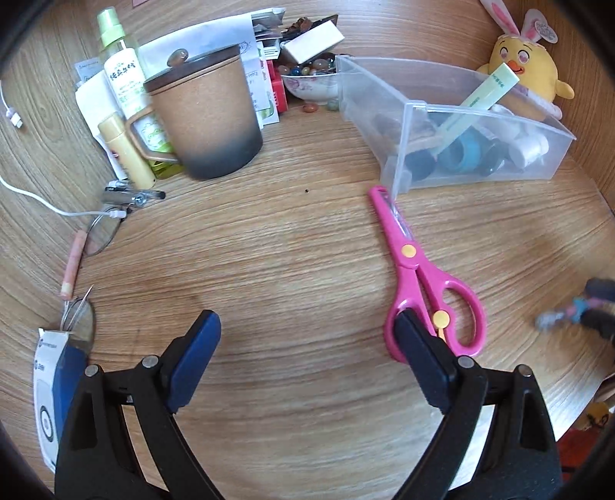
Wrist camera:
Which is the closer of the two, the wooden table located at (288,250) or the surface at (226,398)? surface at (226,398)
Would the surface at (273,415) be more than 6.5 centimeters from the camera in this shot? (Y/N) Y
